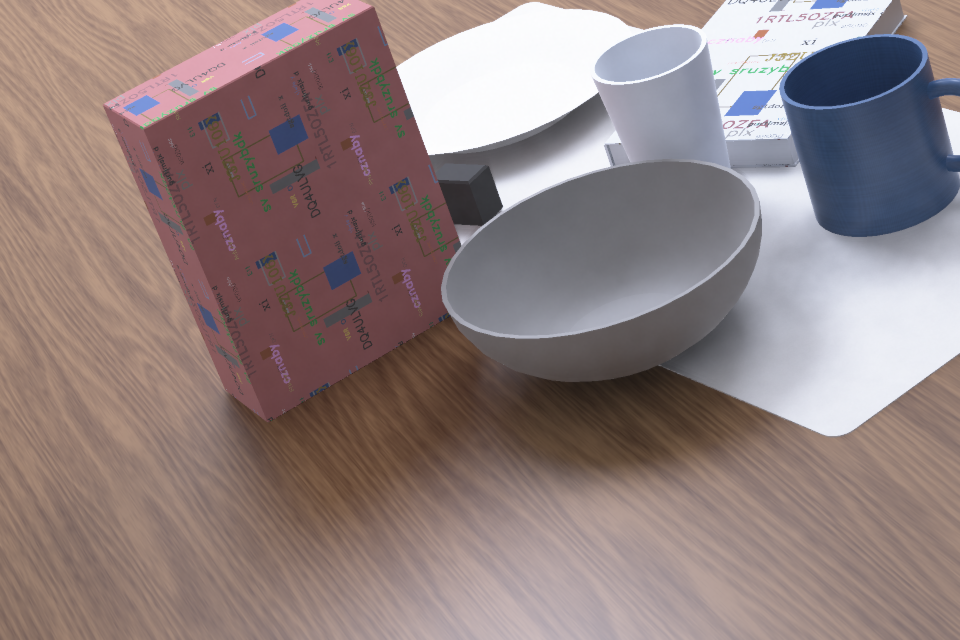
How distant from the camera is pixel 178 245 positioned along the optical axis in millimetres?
1526

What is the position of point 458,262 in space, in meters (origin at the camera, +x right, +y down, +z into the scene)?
(-0.013, -0.034, 1.525)

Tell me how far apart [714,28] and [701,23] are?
68 millimetres

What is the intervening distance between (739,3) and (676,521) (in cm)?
57.7

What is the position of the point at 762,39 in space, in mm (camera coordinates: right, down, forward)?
(190, -188, 1747)

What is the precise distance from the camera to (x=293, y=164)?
4.970ft

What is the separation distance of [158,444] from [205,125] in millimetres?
214

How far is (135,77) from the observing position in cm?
211.1

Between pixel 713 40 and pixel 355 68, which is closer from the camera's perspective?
pixel 355 68

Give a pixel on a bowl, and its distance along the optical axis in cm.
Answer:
(607, 269), 156.0 cm

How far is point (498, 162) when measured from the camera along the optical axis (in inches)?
69.38

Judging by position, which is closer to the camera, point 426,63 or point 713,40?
point 713,40

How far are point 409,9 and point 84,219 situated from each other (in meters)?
0.33

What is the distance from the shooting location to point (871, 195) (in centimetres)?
150.6

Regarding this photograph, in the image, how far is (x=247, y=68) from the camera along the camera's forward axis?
4.885 ft

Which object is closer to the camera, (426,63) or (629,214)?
(629,214)

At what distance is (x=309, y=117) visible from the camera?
1.51 m

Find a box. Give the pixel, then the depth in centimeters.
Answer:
[292,200], 152.2 centimeters

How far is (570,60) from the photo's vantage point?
185.4 centimetres
